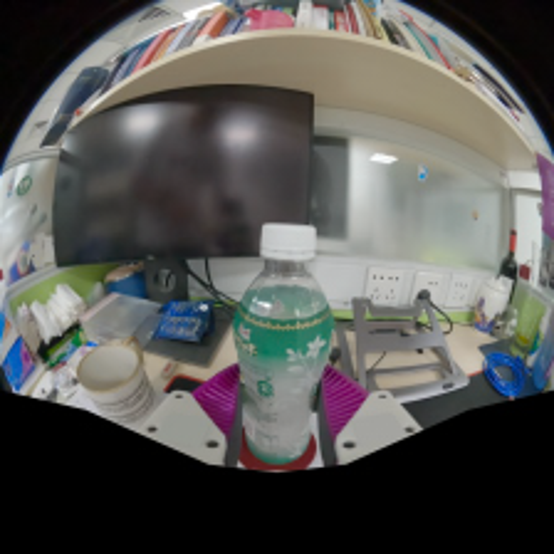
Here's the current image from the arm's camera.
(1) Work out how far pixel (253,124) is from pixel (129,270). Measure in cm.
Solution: ~40.7 centimeters
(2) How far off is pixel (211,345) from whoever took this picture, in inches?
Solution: Close to 13.9 inches.
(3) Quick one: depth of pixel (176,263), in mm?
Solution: Roughly 411 millimeters.
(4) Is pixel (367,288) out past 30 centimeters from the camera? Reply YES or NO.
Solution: YES.
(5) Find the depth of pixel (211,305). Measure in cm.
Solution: Roughly 39.1 centimeters.
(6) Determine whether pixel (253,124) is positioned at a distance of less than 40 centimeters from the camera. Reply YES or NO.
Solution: YES.
